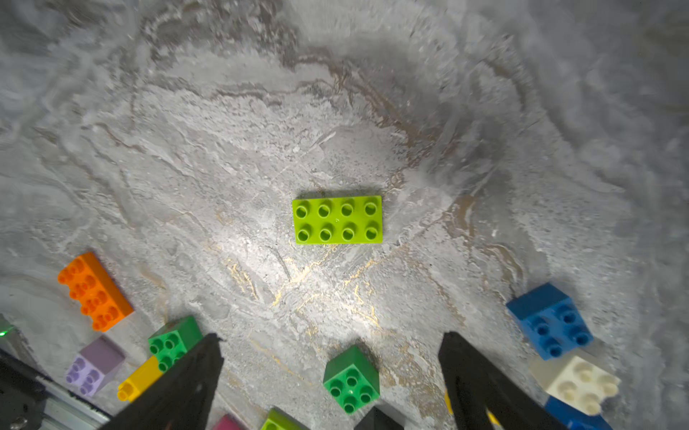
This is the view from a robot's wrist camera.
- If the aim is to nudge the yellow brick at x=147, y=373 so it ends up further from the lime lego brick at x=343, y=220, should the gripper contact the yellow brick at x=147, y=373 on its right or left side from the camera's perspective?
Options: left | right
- right
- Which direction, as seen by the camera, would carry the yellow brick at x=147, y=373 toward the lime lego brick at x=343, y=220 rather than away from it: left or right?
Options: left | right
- right
